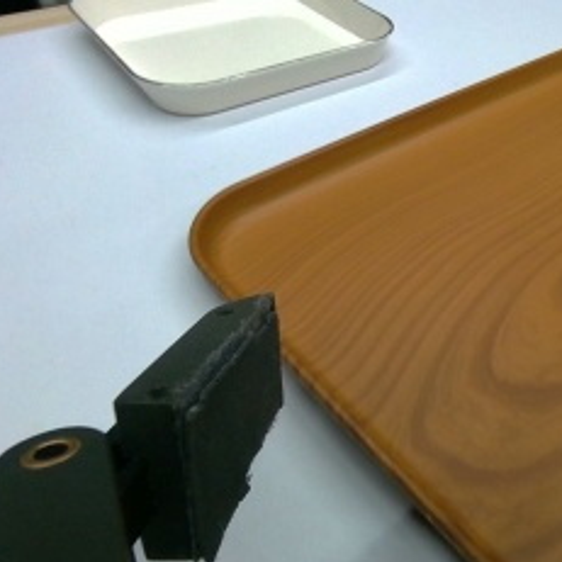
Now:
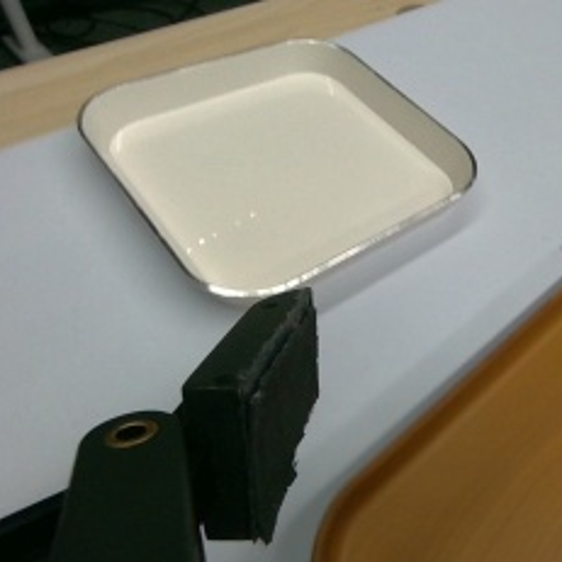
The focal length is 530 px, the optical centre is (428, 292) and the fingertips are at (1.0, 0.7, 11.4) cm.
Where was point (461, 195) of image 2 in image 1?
[373, 43]
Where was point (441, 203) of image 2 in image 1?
[354, 44]
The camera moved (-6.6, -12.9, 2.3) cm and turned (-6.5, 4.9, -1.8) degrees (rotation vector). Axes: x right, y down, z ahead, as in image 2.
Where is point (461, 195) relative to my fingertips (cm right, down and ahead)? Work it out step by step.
Match in image 1: (373, 43)
Lens distortion: small
Without the rotation = (373, 43) rotated by (6.5, -4.9, 1.8) degrees = (331, -41)
Disparity in y = -41 - 195 = -236 px
Pixels from centre = -41 - 292 = -333 px
Depth = (focal length * move down - pixels from centre * move ahead) / disparity = (530 * (-12.9) - (-333) * 2.3) / (-236) = (-6837 - (-765.9)) / (-236) = -6071.1 / (-236) = 25.7 cm
Right of the camera = (x - centre x) * depth / focal length = (461 - 428) * 25.7 / 530 = 1.6 cm
Down from the camera = (y - centre y) * depth / focal length = (195 - 292) * 25.7 / 530 = -4.7 cm
Offset = (right, down, depth) - fingertips = (1.6, -4.7, 25.7) - (1.0, 0.7, 11.4) = (0.6, -5.4, 14.3) cm
Between the fingers? no
